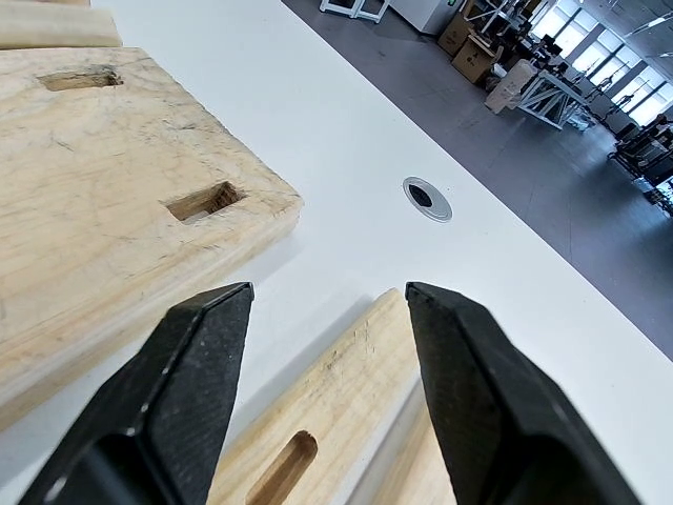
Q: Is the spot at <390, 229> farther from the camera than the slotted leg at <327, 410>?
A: Yes
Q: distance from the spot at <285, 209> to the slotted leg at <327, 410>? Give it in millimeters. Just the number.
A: 101
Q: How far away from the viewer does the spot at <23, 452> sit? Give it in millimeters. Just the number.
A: 98
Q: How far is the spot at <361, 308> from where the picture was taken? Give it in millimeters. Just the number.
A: 193
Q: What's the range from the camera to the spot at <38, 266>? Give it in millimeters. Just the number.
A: 101
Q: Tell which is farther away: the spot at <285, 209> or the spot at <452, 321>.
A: spot at <285, 209>
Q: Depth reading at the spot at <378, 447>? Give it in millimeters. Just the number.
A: 148
